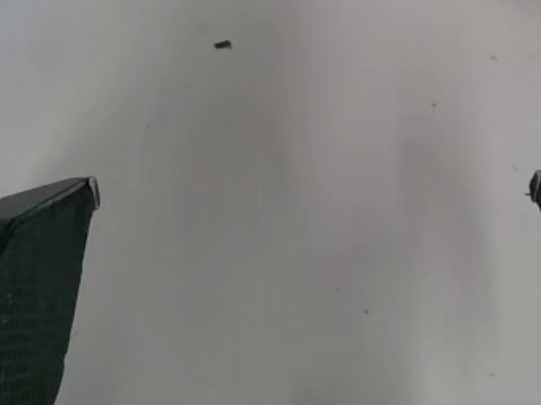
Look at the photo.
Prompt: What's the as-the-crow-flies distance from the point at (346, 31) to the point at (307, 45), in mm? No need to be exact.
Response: 13 mm

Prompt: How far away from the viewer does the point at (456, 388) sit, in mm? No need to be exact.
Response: 133 mm

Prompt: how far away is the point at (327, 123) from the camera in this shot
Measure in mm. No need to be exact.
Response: 165 mm

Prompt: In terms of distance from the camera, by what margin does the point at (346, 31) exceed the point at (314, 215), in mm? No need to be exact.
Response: 30 mm

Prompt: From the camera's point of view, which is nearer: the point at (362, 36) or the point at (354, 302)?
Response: the point at (354, 302)

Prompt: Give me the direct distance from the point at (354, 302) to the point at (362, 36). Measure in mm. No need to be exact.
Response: 81 mm

